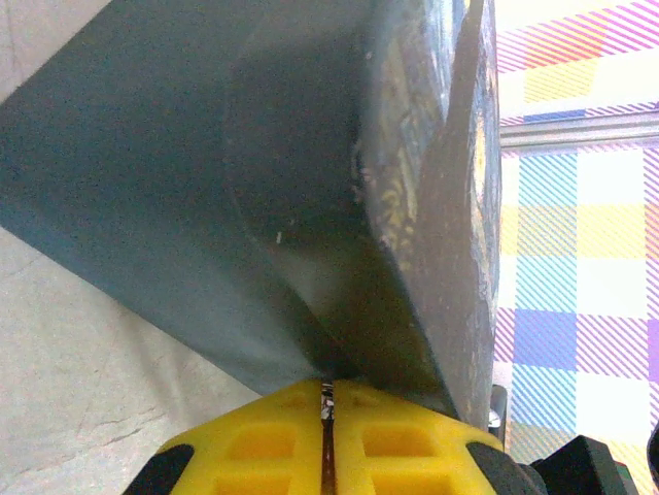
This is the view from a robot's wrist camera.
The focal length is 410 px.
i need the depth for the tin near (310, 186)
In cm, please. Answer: Roughly 4.6 cm.
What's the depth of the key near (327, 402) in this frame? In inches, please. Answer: Roughly 3.1 in.
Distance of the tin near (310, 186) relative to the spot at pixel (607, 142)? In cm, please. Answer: Roughly 76.8 cm.
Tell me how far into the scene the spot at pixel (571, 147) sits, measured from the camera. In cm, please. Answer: Roughly 66.5 cm.
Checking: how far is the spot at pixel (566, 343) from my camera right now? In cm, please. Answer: Roughly 61.7 cm.
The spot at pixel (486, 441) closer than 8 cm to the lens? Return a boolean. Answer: True
